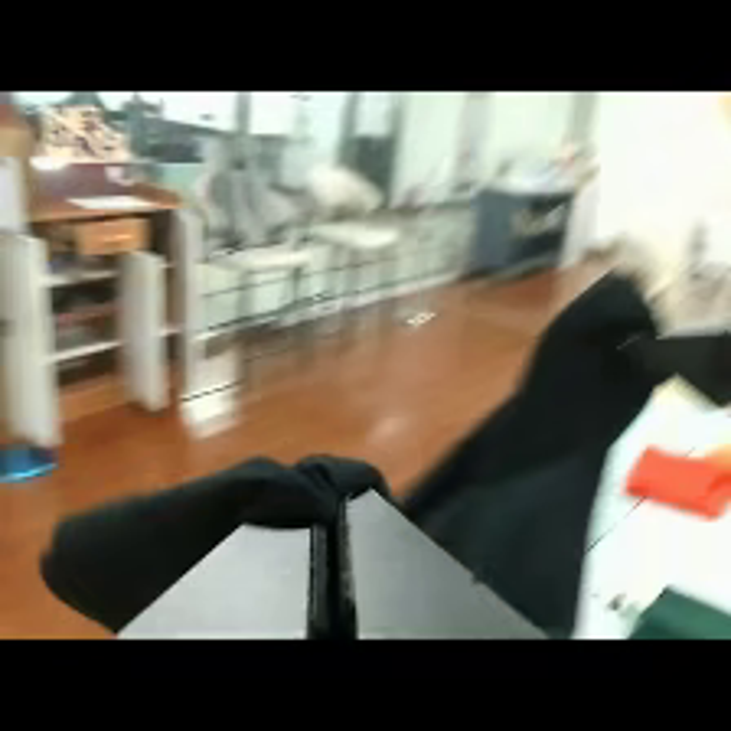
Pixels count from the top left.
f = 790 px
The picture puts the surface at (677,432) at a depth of 184 centimetres.
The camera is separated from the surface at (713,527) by 146 centimetres.
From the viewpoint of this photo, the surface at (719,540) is 142 centimetres away.
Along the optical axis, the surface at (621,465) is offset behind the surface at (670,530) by 22 centimetres.
